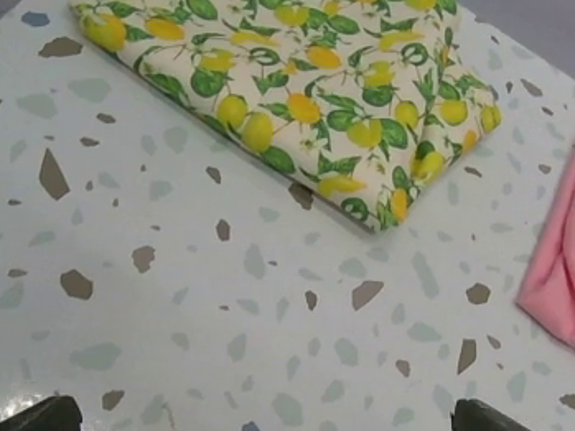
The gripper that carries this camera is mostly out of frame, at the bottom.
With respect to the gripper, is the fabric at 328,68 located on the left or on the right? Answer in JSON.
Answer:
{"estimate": "right"}
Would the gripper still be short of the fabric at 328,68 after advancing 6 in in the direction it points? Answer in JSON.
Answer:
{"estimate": true}
